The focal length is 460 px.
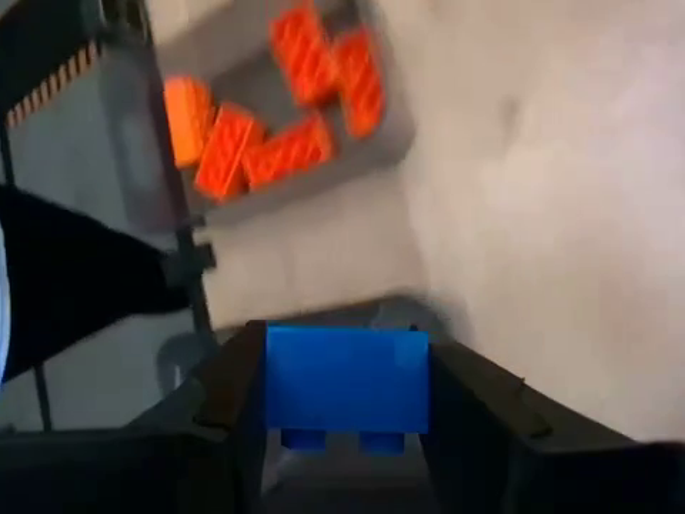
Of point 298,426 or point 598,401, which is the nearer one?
point 298,426

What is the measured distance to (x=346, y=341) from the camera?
89 millimetres

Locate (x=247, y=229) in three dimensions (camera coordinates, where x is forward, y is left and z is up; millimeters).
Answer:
(364, 76, 22)

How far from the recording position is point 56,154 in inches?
66.15

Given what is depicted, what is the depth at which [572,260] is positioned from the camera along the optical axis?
27.2 centimetres

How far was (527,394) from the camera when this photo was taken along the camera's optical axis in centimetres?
7.4

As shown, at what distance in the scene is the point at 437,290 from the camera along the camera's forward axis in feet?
0.995

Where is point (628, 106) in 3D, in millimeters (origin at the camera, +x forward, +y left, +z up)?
(259, -152, 80)

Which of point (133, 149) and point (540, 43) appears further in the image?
point (133, 149)

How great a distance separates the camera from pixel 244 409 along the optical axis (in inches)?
2.58

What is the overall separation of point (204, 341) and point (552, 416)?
281 millimetres

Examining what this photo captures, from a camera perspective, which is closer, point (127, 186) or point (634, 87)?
point (634, 87)

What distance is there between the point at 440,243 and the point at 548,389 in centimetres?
10.6

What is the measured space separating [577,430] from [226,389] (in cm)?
4.9

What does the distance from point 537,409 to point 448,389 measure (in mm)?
16

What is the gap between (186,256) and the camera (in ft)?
1.256

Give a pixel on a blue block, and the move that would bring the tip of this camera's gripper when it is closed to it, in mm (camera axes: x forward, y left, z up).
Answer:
(346, 379), offset (-22, 1, -4)

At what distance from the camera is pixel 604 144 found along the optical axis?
0.264 metres
